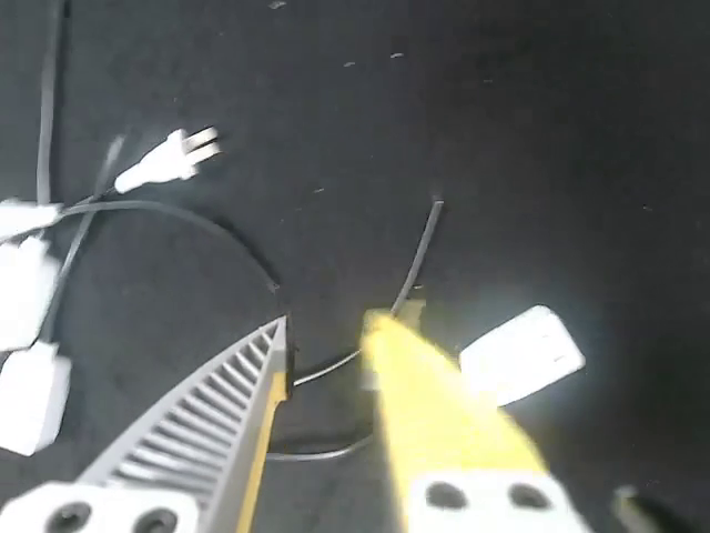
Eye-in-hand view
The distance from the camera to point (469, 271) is 10.0 inches.
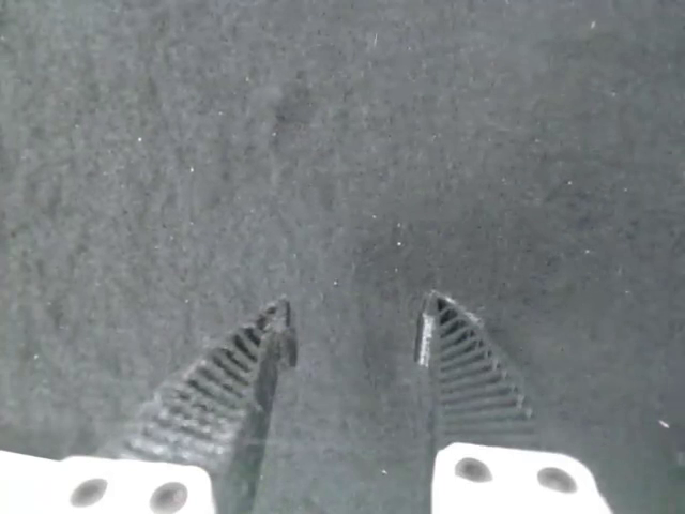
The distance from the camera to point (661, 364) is 5.6 inches.
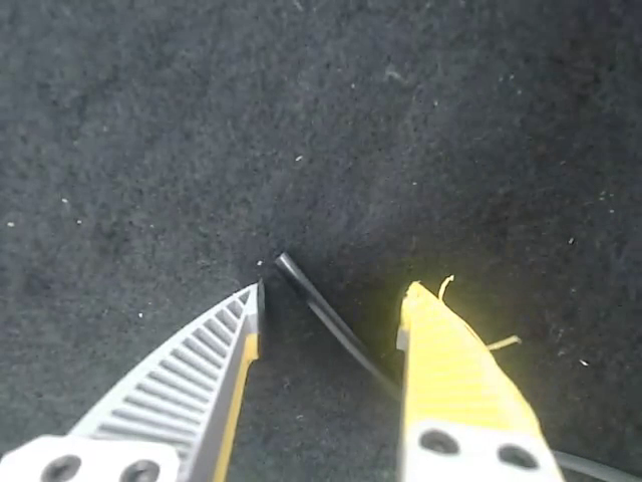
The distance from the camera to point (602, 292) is 4.6 inches.
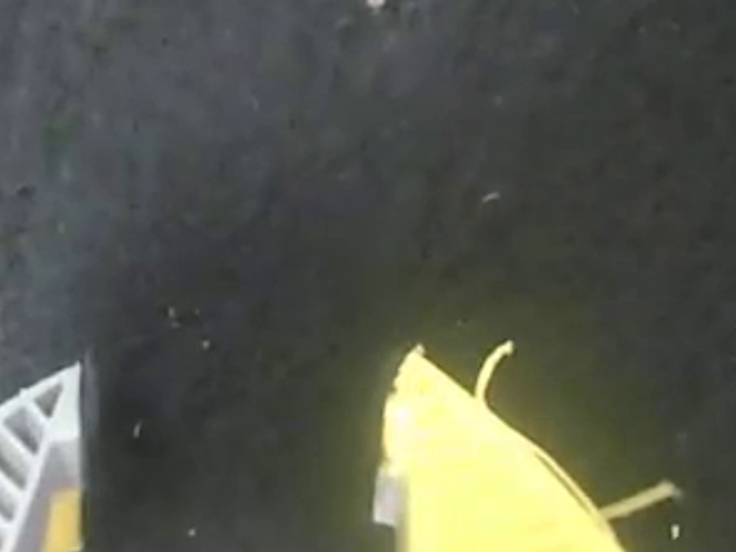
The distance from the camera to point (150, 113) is 4.7 inches.
